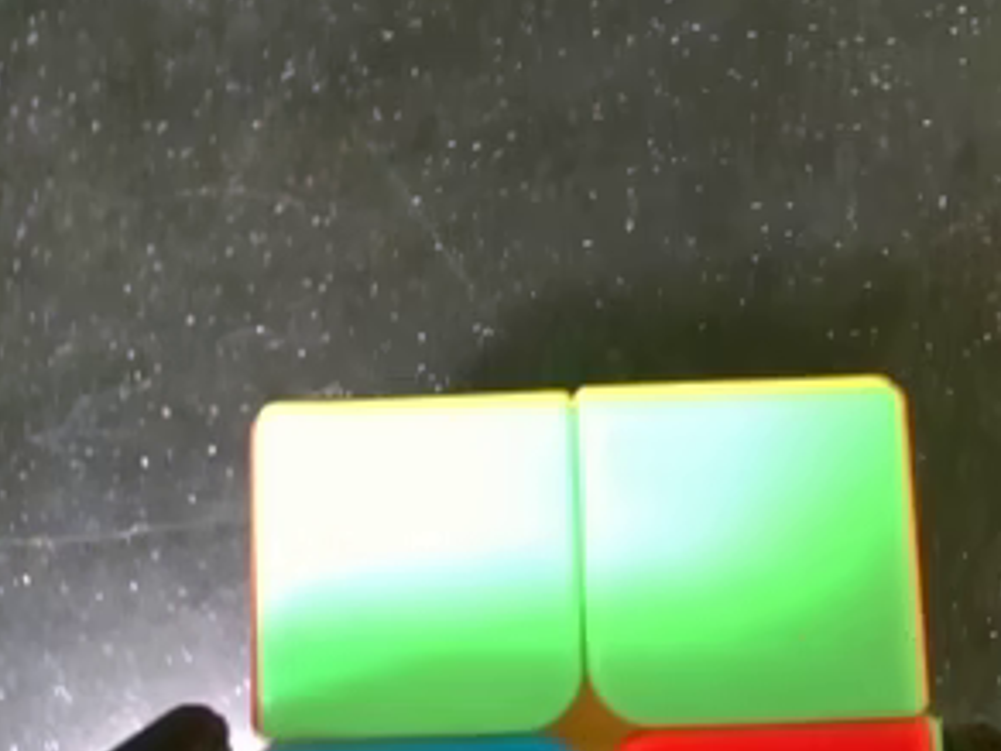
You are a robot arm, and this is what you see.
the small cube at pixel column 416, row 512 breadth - 2.4 cm
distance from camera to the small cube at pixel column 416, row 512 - 8.3 cm
